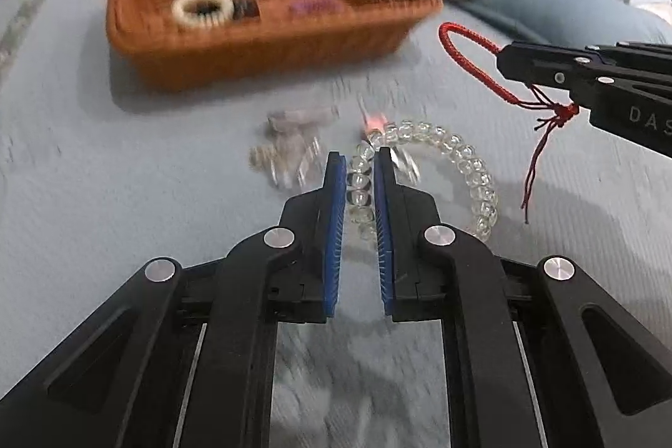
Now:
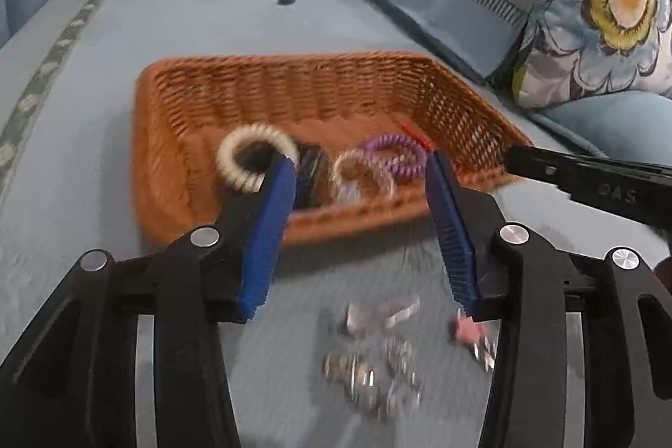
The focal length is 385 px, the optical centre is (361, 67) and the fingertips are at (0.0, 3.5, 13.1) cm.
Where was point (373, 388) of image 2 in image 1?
[291, 176]
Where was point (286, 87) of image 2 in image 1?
out of view
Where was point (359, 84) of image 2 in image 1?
out of view
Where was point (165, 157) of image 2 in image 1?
[130, 9]
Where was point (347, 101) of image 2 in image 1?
out of view
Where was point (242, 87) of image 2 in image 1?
out of view
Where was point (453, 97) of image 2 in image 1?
out of view
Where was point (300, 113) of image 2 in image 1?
out of view
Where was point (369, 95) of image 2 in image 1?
out of view
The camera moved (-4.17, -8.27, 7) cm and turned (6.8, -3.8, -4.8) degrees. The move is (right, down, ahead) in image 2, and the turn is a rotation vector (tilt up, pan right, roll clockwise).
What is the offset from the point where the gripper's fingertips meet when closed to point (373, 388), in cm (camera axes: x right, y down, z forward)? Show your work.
In image 1: (291, 176)
Lens distortion: too large to triangulate
Depth: about 15.3 cm
Right of the camera: about 0.7 cm
Down from the camera: about 17.2 cm
From the fingertips = (right, down, depth) - fingertips = (0.7, 17.2, 15.3) - (0.0, 3.5, 13.1) = (0.7, 13.7, 2.2) cm
If I closed now, would that point be between the fingertips? no
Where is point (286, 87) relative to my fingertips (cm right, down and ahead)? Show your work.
In image 1: out of view, so can't triangulate
Depth: about 34.9 cm
Right of the camera = (x - centre x) * depth / focal length = (286 - 361) * 34.9 / 385 = -6.8 cm
Down from the camera = (y - centre y) * depth / focal length = (87 - 67) * 34.9 / 385 = 1.8 cm
From the fingertips = (right, down, depth) - fingertips = (-6.8, 1.8, 34.9) - (0.0, 3.5, 13.1) = (-6.8, -1.7, 21.8) cm
If I closed now, would that point be between the fingertips? no
